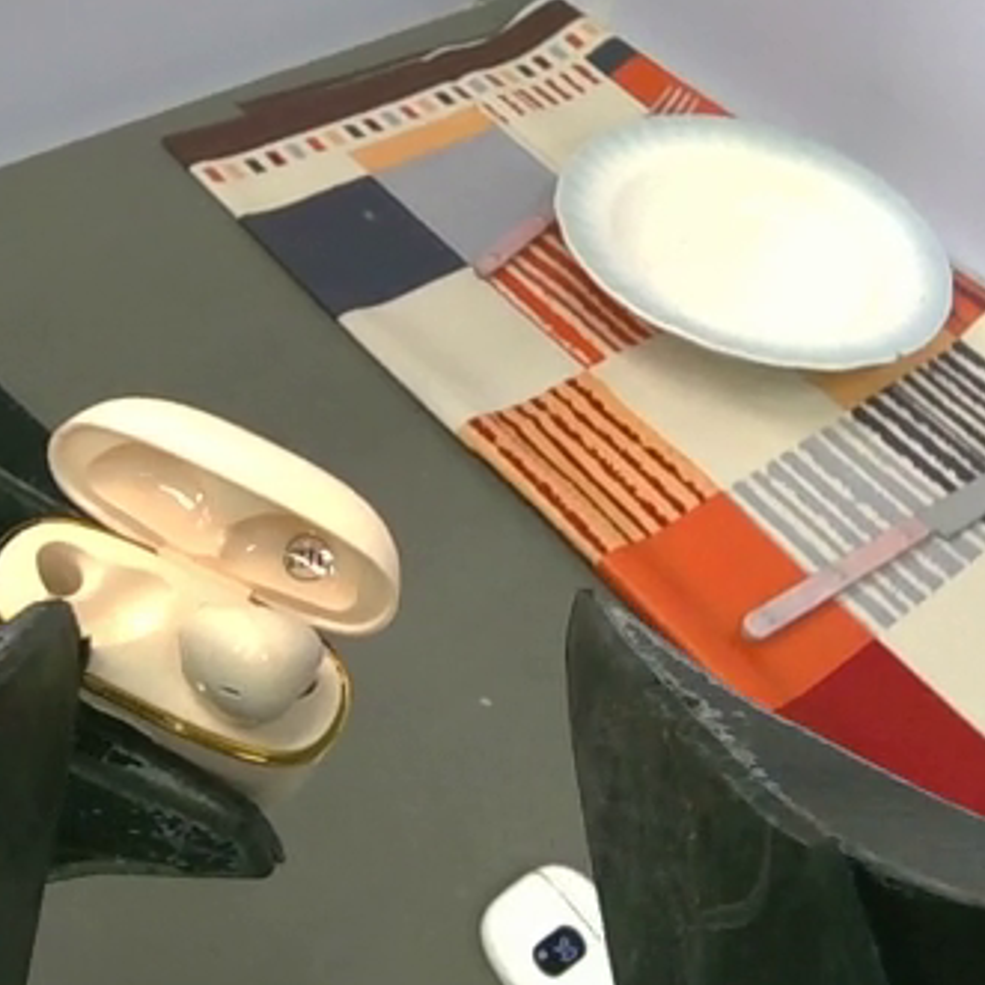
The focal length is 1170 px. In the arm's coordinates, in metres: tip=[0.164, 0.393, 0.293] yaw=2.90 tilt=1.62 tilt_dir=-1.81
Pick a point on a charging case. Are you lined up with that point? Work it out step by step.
Charging case: at (212, 516)
Going straight down, the gripper lands at: (319, 658)
Error right in the picture: about -0.016 m
Error up in the picture: about 0.023 m
Picture right, in the arm's axes = (cos(yaw), sin(yaw)) = (cos(2.90), sin(2.90)) = (-0.971, 0.239)
Picture up, in the arm's axes = (-sin(yaw), cos(yaw)) = (-0.239, -0.971)
Move = error right * picture right + error up * picture up = -0.016 * (-0.971, 0.239) + 0.023 * (-0.239, -0.971) = (0.010, -0.026) m
Target = tip + move = (0.164, 0.393) + (0.010, -0.026) = (0.174, 0.367) m
Length of the move = sqrt(0.010^2 + (-0.026)^2) = 0.028 m
Lined up (within 0.02 m)? 0.028 >= 0.02, so no
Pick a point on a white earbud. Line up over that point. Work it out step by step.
White earbud: at (251, 659)
Going straight down, the gripper lands at: (319, 658)
Error right in the picture: about -0.009 m
Error up in the picture: about -0.001 m
Picture right, in the arm's axes = (cos(yaw), sin(yaw)) = (cos(2.90), sin(2.90)) = (-0.971, 0.239)
Picture up, in the arm's axes = (-sin(yaw), cos(yaw)) = (-0.239, -0.971)
Move = error right * picture right + error up * picture up = -0.009 * (-0.971, 0.239) + (-0.001) * (-0.239, -0.971) = (0.009, -0.001) m
Target = tip + move = (0.164, 0.393) + (0.009, -0.001) = (0.173, 0.392) m
Length of the move = sqrt(0.009^2 + (-0.001)^2) = 0.009 m
Lined up before moving (within 0.02 m)? 0.009 < 0.02, so yes
